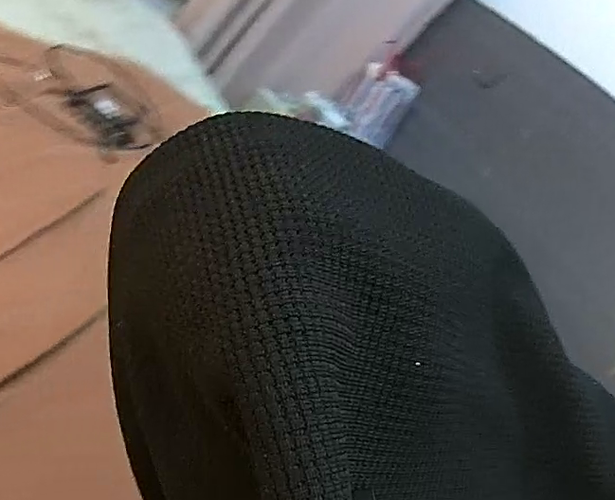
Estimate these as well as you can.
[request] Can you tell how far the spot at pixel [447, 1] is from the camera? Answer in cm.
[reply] 184.8cm.
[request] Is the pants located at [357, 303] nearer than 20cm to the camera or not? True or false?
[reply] True.
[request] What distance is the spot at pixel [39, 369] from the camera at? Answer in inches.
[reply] 15.1in.
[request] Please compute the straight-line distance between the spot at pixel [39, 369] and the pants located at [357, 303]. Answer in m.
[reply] 0.336m.
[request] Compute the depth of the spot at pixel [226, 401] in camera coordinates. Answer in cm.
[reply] 10.2cm.
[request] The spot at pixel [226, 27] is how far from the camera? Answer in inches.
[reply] 61.9in.
